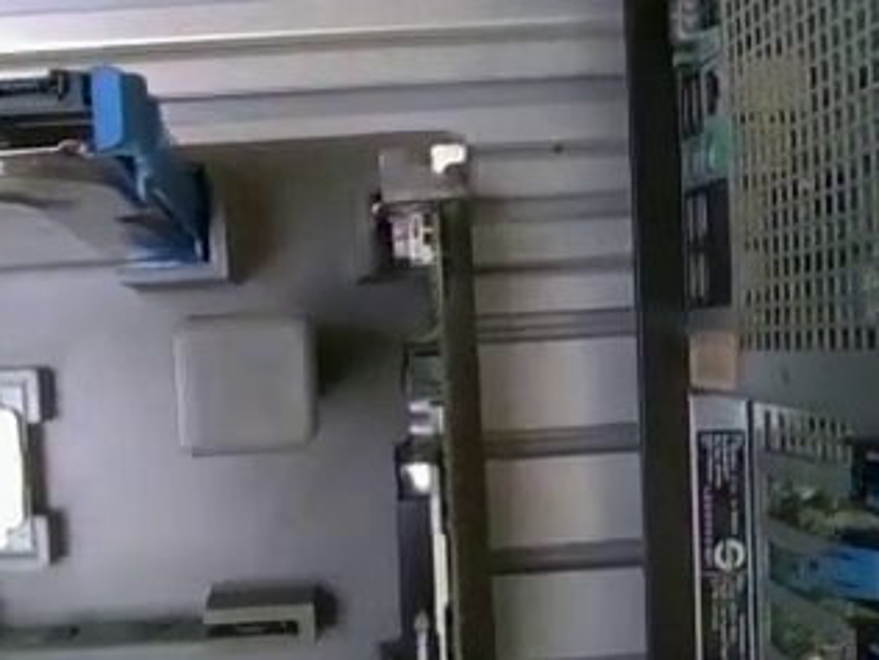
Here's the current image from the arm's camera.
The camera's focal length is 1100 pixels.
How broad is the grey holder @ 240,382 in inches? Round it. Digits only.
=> 1
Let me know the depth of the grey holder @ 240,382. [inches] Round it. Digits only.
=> 9
